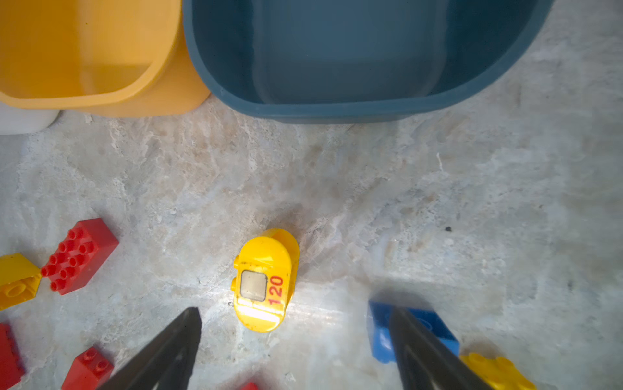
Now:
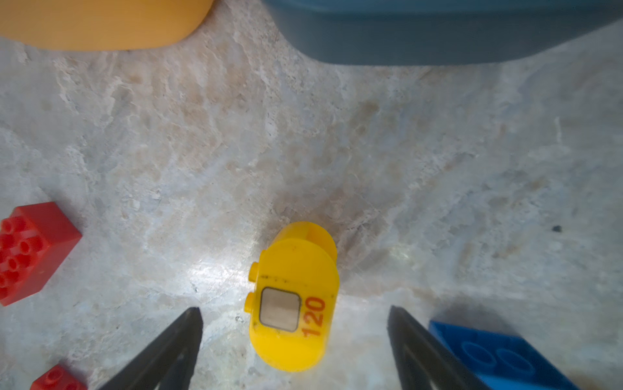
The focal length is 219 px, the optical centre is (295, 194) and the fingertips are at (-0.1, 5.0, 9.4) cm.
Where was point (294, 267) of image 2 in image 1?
[262, 255]
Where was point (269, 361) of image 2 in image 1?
[247, 324]
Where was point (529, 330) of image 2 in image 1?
[440, 305]
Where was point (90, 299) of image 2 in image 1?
[121, 291]
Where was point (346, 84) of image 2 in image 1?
[301, 134]
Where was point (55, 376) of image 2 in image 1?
[91, 354]
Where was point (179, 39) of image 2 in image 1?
[193, 108]
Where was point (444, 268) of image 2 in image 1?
[375, 260]
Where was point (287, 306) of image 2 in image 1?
[258, 283]
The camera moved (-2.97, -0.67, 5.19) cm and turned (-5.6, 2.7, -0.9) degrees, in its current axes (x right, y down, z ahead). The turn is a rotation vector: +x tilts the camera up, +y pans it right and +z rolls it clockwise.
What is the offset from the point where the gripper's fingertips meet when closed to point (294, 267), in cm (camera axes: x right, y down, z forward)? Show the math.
Match in image 1: (262, 255)
Lens distortion: small
Corrected for the turn = (262, 255) rotated by (5.6, -2.7, 0.9) degrees = (251, 232)
Shift in x = 251 - 294 = -43 px
Pixels from centre = 251 - 295 = -44 px
Depth = (focal length * move right - pixels from centre * move ahead) / shift = (219 * (-2.97) - (-44) * 5.19) / (-43) = (-650.43 - (-228.36)) / (-43) = -422.07 / (-43) = 9.8 cm
Right of the camera ~ 0.0 cm
Down from the camera ~ 3.1 cm
From the fingertips = (right, down, depth) - fingertips = (0.0, 3.1, 9.8) - (-0.1, 5.0, 9.4) = (0.1, -1.9, 0.4) cm
Between the fingers? maybe
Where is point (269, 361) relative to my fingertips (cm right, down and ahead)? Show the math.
Match in image 1: (247, 324)
Lens distortion: small
Corrected for the turn = (247, 324) rotated by (5.6, -2.7, 0.9) degrees = (237, 297)
Shift in y = 297 - 361 = -64 px
Pixels from centre = 297 - 194 = 103 px
Depth = (focal length * move down - pixels from centre * move ahead) / shift = (219 * (-0.67) - 103 * 5.19) / (-64) = (-146.73 - 534.57) / (-64) = -681.3 / (-64) = 10.6 cm
Right of the camera ~ -1.2 cm
Down from the camera ~ 7.5 cm
From the fingertips = (right, down, depth) - fingertips = (-1.2, 7.5, 10.6) - (-0.1, 5.0, 9.4) = (-1.1, 2.5, 1.2) cm
Between the fingers? no
